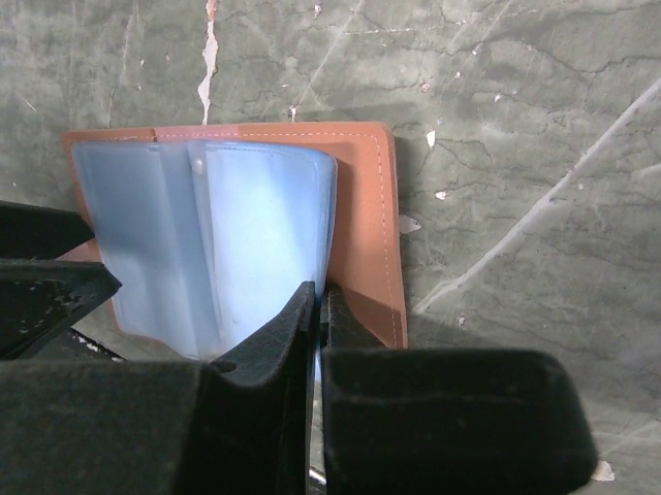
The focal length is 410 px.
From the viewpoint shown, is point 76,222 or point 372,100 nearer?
point 372,100

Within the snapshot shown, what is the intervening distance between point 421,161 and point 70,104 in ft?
0.520

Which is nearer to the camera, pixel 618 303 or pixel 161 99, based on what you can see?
pixel 618 303

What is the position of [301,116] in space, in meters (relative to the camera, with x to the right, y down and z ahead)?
(-0.013, -0.043, 0.136)

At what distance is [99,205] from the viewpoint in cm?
18.0

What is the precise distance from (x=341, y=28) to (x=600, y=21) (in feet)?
0.224

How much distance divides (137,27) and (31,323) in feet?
0.371

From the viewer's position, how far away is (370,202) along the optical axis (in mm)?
131

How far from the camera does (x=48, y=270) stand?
134 millimetres

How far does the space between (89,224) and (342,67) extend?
0.141 metres

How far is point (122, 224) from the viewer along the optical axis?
17.7cm

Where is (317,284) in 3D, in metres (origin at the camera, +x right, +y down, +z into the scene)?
(-0.007, 0.014, 0.145)

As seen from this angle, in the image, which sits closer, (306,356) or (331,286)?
(306,356)

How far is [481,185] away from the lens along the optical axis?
12.1cm

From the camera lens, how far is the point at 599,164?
0.107 metres

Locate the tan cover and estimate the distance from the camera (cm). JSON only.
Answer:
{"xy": [367, 206], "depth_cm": 13.2}

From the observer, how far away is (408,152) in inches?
4.97

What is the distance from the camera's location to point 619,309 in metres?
0.117
